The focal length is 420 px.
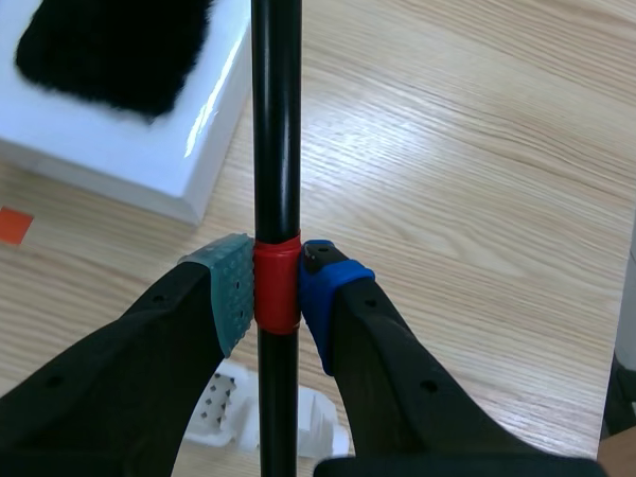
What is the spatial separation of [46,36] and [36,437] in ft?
0.680

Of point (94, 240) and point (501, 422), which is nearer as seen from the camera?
point (94, 240)

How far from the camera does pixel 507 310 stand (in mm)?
307

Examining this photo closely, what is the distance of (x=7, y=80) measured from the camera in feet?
0.616

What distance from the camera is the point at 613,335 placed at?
322 mm

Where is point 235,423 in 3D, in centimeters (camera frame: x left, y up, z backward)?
(4.6, -10.3, -22.9)

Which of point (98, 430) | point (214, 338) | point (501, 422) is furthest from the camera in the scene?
point (501, 422)

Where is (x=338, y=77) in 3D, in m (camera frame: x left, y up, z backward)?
(-0.015, 0.117, -0.302)

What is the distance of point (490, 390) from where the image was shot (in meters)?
0.297

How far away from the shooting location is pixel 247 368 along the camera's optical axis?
254mm

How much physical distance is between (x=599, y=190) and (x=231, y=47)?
305 millimetres

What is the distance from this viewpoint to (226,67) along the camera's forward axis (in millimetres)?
208

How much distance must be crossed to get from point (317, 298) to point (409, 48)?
276mm

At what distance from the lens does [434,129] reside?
1.024 ft

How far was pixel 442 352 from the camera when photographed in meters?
0.293

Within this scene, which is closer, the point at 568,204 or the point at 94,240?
the point at 94,240

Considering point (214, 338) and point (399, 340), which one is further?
point (214, 338)

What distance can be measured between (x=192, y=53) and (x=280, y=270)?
14.6cm

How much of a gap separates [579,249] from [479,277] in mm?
91

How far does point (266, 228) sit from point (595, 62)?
14.72 inches

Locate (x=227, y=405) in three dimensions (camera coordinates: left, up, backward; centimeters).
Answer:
(5.2, -9.5, -23.4)

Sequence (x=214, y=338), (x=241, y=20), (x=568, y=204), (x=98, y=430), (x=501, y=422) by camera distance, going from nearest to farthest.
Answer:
(x=98, y=430)
(x=214, y=338)
(x=241, y=20)
(x=501, y=422)
(x=568, y=204)

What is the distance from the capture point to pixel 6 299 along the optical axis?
245 millimetres
